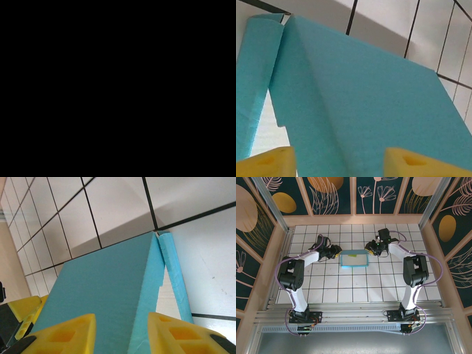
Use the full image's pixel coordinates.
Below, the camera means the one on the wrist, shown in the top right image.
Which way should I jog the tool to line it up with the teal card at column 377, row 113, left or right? Right
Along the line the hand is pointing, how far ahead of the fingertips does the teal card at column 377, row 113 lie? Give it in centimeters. 4.9 centimeters
